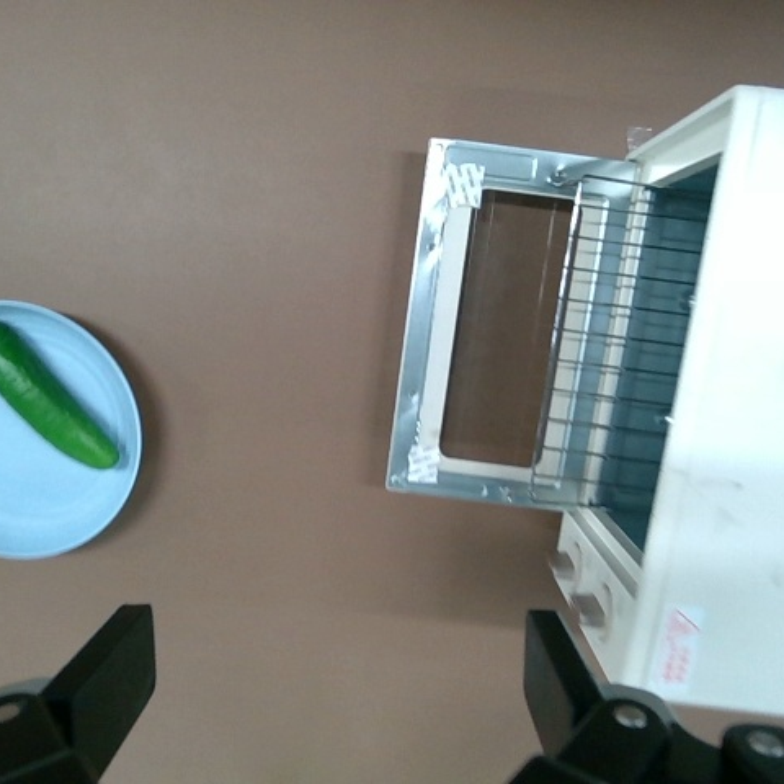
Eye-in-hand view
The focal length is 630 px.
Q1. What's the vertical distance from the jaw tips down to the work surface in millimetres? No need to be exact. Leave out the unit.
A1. 408

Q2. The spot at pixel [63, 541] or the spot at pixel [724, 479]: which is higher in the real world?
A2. spot at pixel [724, 479]

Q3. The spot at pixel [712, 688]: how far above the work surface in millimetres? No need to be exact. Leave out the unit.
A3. 207

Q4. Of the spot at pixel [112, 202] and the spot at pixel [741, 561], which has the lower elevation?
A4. spot at pixel [112, 202]

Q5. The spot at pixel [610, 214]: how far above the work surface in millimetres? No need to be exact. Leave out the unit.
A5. 44

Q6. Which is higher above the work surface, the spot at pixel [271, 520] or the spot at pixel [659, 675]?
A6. spot at pixel [659, 675]

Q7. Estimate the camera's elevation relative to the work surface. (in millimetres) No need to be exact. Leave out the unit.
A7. 554

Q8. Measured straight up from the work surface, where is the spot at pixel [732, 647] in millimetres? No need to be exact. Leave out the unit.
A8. 208

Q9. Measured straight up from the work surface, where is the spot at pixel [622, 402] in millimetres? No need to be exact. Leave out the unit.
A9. 55

